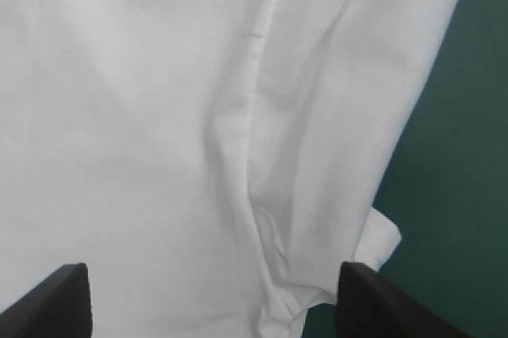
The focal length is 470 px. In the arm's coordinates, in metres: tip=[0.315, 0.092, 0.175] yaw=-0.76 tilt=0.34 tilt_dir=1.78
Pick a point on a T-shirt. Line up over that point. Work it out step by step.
T-shirt: pixel (183, 131)
Going straight down, the gripper lands at: (258, 221)
Error right in the picture ≈ -0.039 m
Error up in the picture ≈ 0.034 m
Picture right, in the arm's axes = (cos(yaw), sin(yaw)) = (cos(-0.76), sin(-0.76)) = (0.725, -0.689)
Picture up, in the arm's axes = (-sin(yaw), cos(yaw)) = (0.689, 0.725)
Move = error right · picture right + error up · picture up = -0.039 · (0.725, -0.689) + 0.034 · (0.689, 0.725) = (-0.005, 0.052) m
New position = tip + move = (0.315, 0.092) + (-0.005, 0.052) = (0.310, 0.144) m
Length of the move = √((-0.005)² + 0.052²) = 0.052 m
Already lined up (within 0.02 m)? 0.052 ≥ 0.02, so no
